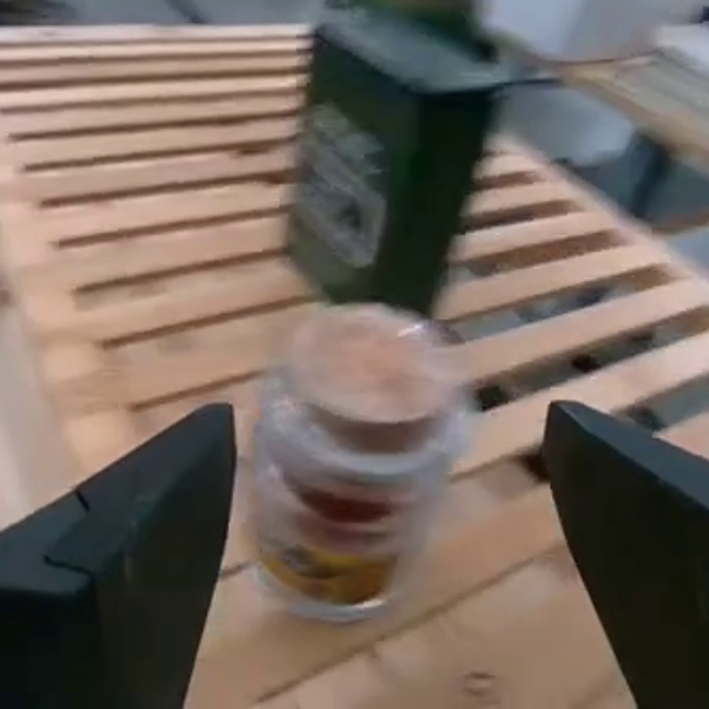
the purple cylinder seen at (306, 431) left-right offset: Purple cylinder not visible
